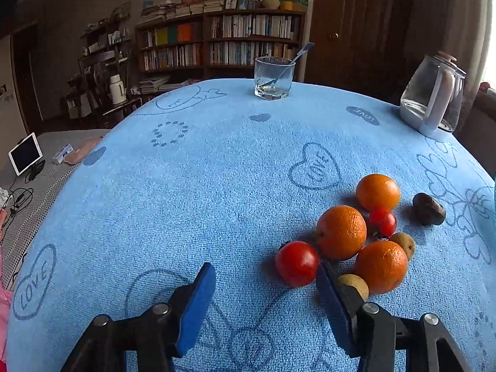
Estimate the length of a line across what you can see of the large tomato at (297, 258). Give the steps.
Real size ≈ 3.0 cm
Edges: (297, 240), (297, 287)
Size in the image = 287 − 240 = 47 px
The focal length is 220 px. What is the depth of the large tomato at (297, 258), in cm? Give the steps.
Depth = focal length × real size ÷ size in the image = 220 × 3.0 ÷ 47 = 14.0 cm
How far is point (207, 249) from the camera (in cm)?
15.2
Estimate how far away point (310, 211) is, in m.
0.186
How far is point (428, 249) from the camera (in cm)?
16.6
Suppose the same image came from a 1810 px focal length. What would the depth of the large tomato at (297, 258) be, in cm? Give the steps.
Depth = focal length × real size ÷ size in the image = 1810 × 3.0 ÷ 47 = 115.5 cm
